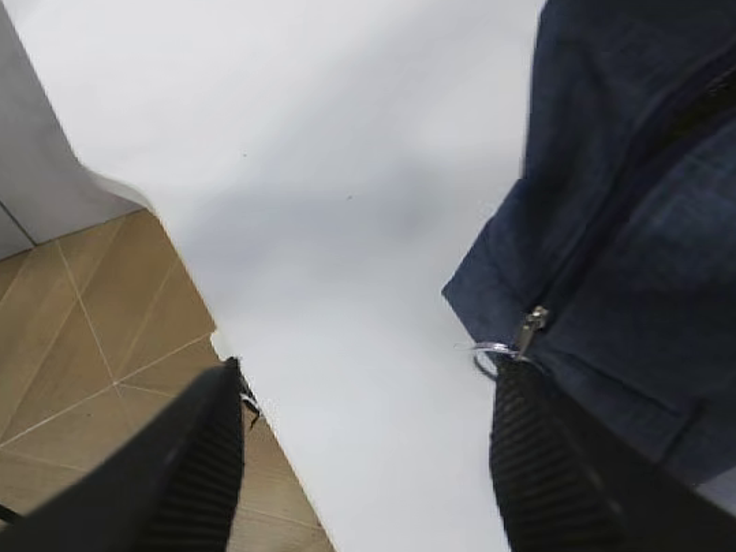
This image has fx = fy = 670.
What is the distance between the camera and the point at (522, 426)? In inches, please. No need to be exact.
It's roughly 4 inches from the lens.
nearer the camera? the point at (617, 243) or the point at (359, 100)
The point at (617, 243) is closer to the camera.
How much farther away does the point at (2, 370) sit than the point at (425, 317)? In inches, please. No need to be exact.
My estimate is 37 inches.
